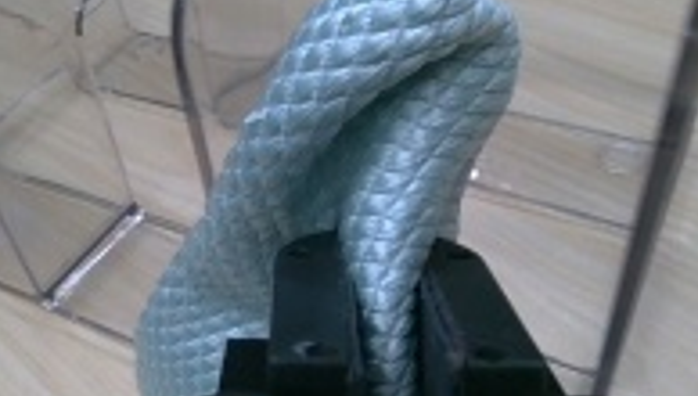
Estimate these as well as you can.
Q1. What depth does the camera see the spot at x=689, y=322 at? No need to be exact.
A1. The depth is 22 centimeters.

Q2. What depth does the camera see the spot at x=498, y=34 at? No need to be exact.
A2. The depth is 9 centimeters.

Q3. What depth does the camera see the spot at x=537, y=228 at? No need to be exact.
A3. The depth is 25 centimeters.

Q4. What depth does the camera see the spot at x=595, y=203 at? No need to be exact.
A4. The depth is 26 centimeters.

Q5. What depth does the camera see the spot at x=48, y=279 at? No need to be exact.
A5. The depth is 25 centimeters.

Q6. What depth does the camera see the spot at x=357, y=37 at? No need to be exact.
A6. The depth is 9 centimeters.

